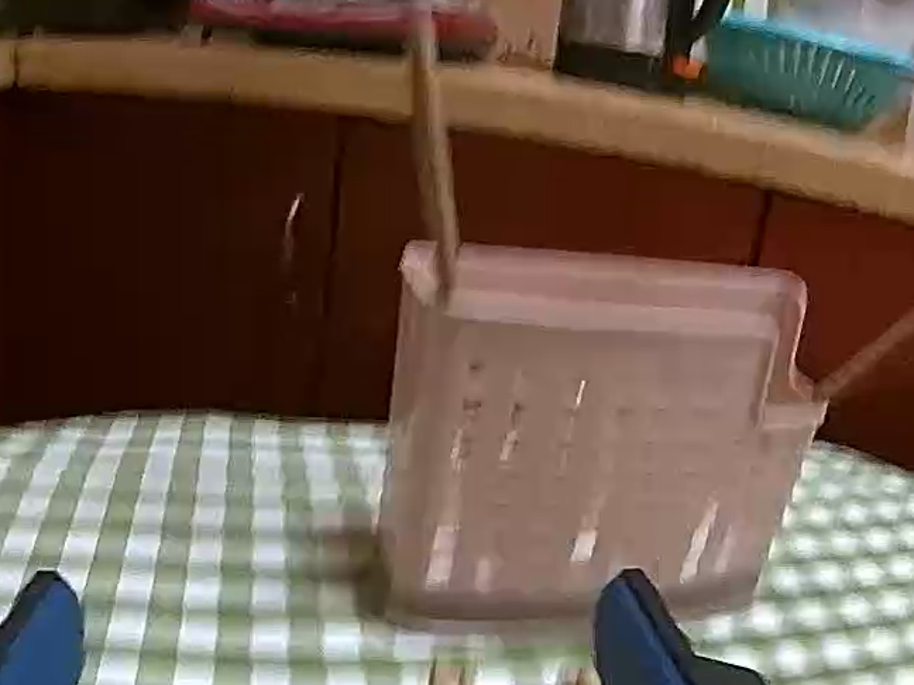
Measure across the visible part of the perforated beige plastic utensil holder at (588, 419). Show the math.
Real size ≈ 14.8 cm
Edge pixels: (590, 605), (620, 258)
Apparent size = √((620 - 590)² + (605 - 258)²) = 348 px
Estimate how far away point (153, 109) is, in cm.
78.9
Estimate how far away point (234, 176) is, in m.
0.787
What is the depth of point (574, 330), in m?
0.295
